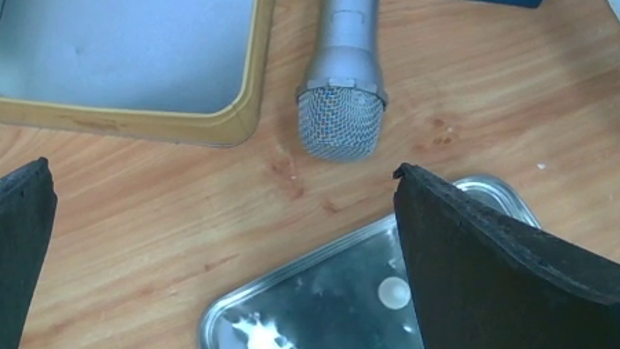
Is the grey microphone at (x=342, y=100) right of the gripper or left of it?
right
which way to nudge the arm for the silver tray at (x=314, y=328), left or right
right
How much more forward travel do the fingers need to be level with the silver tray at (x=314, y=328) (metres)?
0.025
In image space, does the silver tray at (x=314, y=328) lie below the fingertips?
yes
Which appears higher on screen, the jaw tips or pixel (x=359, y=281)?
the jaw tips
